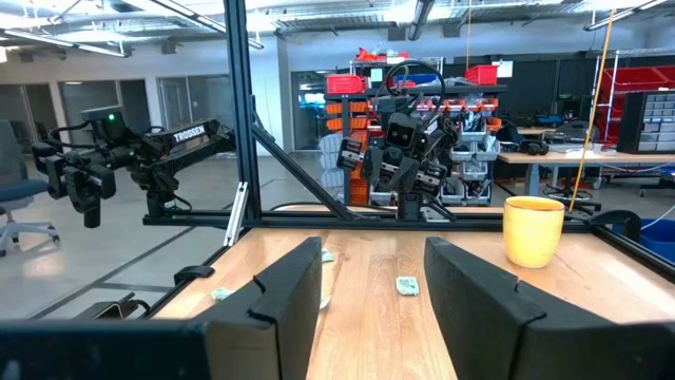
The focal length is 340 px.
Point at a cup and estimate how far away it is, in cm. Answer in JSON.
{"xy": [533, 212], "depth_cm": 52.3}
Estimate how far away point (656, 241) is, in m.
2.216
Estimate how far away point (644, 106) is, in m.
2.072
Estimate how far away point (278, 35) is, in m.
5.245
